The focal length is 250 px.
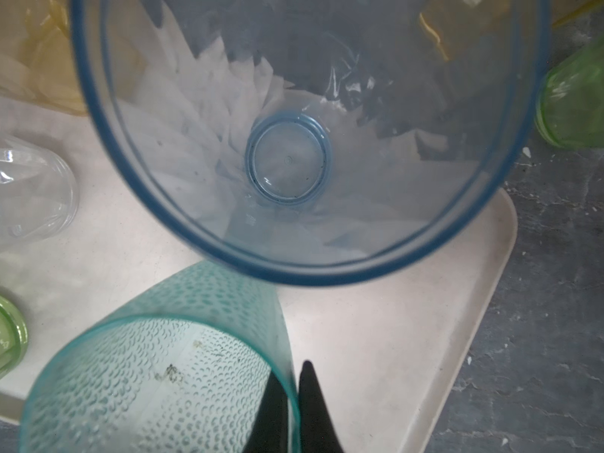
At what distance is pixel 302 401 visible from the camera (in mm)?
71

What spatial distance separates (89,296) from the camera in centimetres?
17.8

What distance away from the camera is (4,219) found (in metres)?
0.167

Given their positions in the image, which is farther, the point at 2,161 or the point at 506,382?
the point at 506,382

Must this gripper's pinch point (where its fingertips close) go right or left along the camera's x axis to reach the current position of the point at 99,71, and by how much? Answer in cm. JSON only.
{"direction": "left", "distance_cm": 3.3}

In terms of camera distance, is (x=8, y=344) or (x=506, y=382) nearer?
(x=8, y=344)

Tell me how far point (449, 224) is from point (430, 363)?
7.93 inches

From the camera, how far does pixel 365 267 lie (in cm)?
5.0

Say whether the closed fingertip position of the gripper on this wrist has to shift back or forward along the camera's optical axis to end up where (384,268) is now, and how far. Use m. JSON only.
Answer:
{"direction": "back", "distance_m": 0.046}

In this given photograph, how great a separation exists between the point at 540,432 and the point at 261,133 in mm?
333

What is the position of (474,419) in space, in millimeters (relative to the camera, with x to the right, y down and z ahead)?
(147, 153, 218)

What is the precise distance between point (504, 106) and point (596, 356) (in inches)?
11.93

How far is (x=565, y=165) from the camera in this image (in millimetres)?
206

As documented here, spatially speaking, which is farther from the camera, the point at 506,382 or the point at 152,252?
the point at 506,382

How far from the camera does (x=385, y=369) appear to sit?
0.203 meters

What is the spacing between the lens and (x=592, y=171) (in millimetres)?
208

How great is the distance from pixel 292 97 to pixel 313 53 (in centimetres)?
3.4

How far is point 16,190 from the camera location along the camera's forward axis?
6.45 inches

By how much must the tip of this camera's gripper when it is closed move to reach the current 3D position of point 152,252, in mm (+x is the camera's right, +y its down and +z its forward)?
(-105, -34, 84)

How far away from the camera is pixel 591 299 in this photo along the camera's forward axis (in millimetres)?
218

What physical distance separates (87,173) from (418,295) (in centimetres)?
25.4

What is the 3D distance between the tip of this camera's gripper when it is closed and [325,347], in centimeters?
11.0

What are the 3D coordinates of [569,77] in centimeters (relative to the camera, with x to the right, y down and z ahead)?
(18.0, -9.4, 17.5)

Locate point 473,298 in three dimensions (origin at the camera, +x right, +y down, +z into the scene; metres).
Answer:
(0.135, 0.052, 0.202)

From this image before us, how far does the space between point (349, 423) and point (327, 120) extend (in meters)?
0.220
